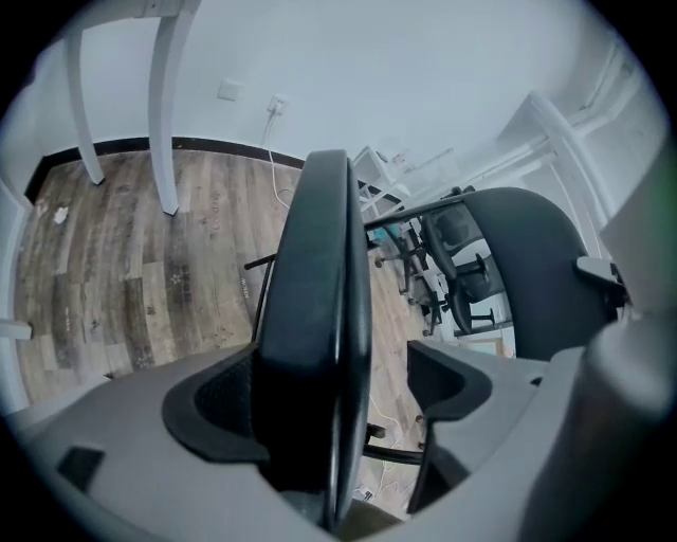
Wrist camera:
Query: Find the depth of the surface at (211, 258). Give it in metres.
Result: 0.573
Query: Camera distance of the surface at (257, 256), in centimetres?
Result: 71.5
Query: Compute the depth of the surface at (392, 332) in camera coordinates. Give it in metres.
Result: 1.207
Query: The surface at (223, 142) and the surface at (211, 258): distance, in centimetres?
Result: 69.9
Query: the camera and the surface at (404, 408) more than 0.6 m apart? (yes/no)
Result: Yes
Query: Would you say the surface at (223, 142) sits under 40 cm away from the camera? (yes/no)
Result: No
